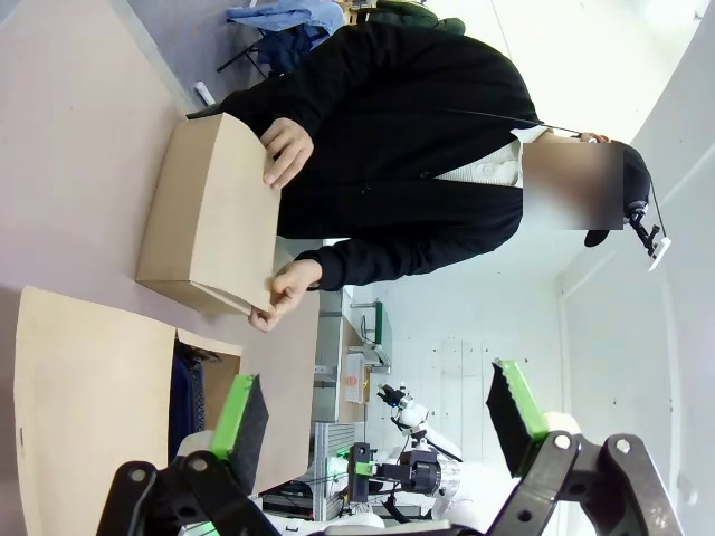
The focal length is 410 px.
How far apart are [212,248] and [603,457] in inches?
18.82

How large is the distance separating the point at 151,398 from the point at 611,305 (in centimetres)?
309.9

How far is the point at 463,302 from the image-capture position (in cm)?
387.1

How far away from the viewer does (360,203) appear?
30.99 inches

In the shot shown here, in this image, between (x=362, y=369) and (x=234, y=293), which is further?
(x=362, y=369)

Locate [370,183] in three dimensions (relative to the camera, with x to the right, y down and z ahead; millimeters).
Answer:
(25, -174, 768)

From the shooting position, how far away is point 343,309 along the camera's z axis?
2.234 metres

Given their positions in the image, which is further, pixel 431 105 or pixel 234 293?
pixel 431 105

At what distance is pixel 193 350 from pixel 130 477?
1.359ft

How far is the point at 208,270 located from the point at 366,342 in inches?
81.14

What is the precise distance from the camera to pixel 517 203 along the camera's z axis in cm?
77.2

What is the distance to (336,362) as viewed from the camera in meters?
2.141

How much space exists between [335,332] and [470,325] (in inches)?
78.10

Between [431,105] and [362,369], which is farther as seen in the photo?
[362,369]

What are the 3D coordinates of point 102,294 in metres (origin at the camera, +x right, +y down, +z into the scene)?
(-0.290, 0.023, 0.398)

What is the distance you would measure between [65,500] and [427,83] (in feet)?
2.600

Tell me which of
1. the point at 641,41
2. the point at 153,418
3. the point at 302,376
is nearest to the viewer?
the point at 153,418

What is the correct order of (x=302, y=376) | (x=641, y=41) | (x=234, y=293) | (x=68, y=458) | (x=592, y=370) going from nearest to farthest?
(x=68, y=458)
(x=234, y=293)
(x=302, y=376)
(x=641, y=41)
(x=592, y=370)

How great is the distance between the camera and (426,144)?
0.723m

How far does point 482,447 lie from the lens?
3.295m

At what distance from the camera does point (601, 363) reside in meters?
2.681

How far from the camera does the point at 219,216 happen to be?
1.649 ft

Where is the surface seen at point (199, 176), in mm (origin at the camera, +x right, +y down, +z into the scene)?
(-199, -122, 476)
